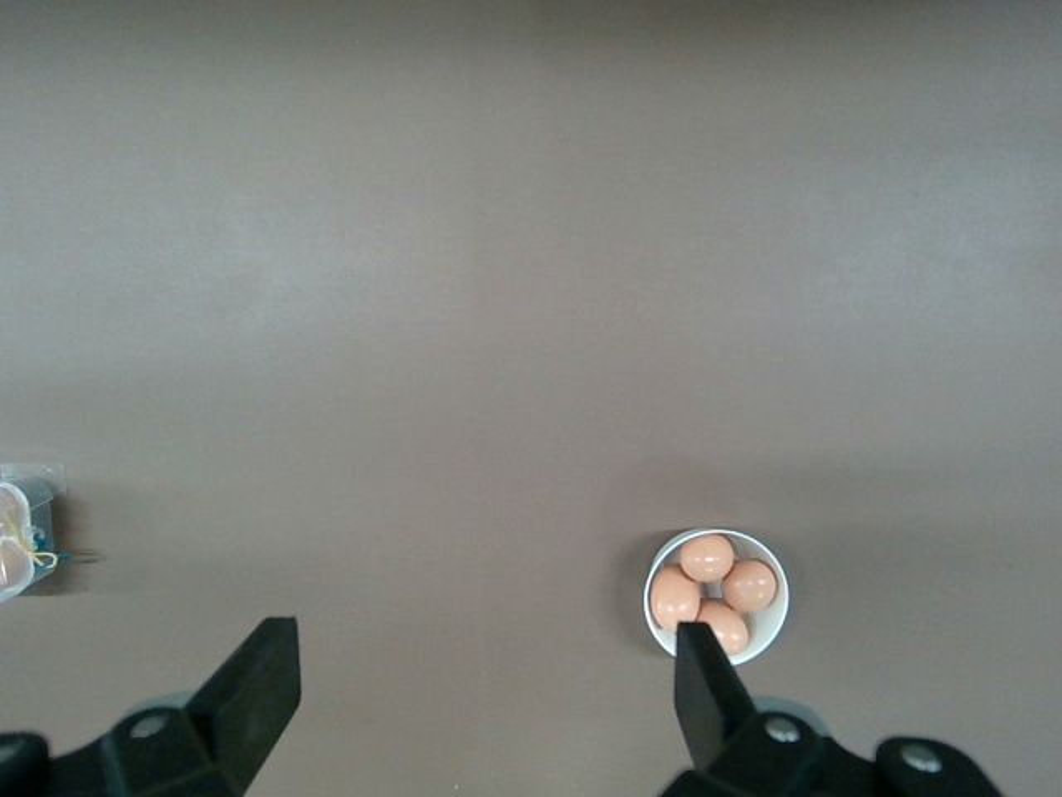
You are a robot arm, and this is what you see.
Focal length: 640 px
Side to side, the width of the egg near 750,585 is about 4.3 cm.
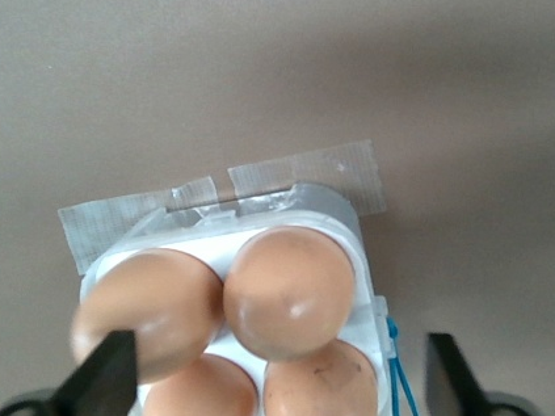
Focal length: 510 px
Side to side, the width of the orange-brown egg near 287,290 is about 3.9 cm.
